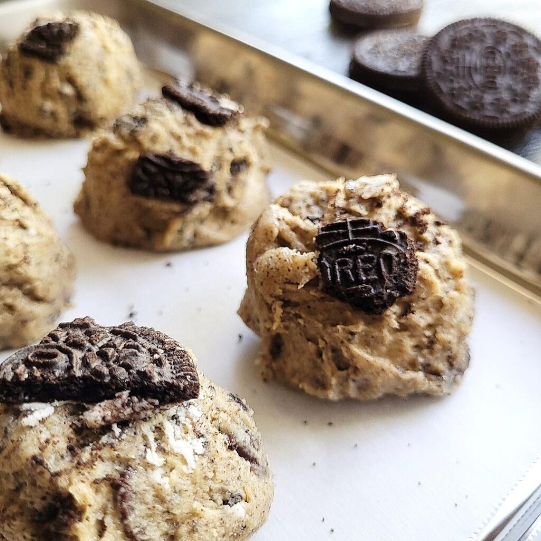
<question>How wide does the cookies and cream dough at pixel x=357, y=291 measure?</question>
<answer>About 6 cm.</answer>
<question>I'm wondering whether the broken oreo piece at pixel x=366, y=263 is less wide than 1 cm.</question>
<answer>No.</answer>
